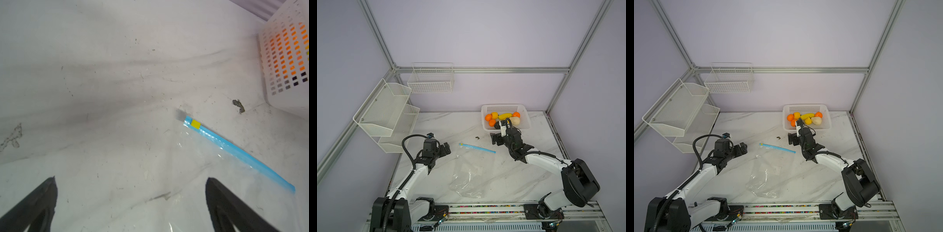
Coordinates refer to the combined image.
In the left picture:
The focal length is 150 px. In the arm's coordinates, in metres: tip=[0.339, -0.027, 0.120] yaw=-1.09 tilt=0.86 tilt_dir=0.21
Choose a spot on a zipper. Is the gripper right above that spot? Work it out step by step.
Zipper: at (238, 152)
Where the gripper would land: (107, 175)
Error right in the picture ≈ 0.221 m
Error up in the picture ≈ 0.026 m
Picture right, in the arm's axes = (cos(yaw), sin(yaw)) = (cos(-1.09), sin(-1.09)) = (0.462, -0.887)
Picture up, in the arm's axes = (-sin(yaw), cos(yaw)) = (0.887, 0.462)
Move = error right · picture right + error up · picture up = 0.221 · (0.462, -0.887) + 0.026 · (0.887, 0.462) = (0.125, -0.184) m
Goal = tip + move = (0.339, -0.027) + (0.125, -0.184) = (0.464, -0.211) m
Distance to move = √(0.125² + (-0.184)²) = 0.222 m
Lined up (within 0.02 m)? 0.222 ≥ 0.02, so no
